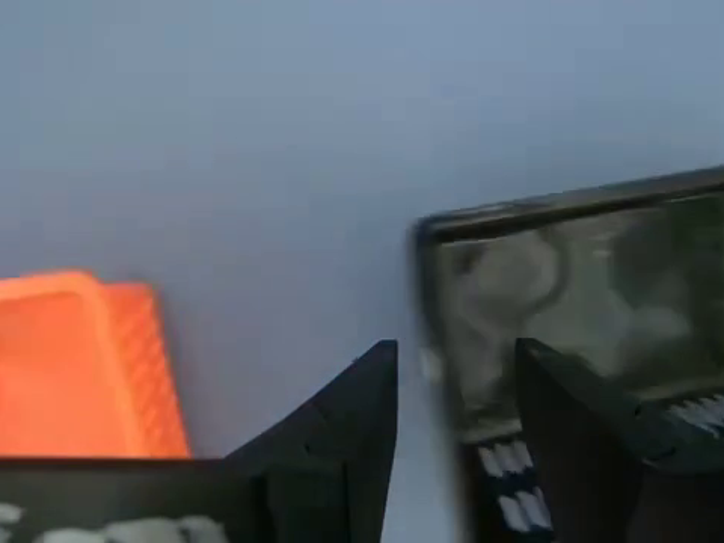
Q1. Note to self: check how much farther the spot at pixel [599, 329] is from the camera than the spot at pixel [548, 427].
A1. 4.5 inches

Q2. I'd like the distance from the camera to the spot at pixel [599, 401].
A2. 2.7 inches

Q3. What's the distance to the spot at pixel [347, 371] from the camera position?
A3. 3.4 inches

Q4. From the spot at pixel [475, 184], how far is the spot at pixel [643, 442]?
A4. 5.4 inches

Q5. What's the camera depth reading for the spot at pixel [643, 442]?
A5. 2.3 inches

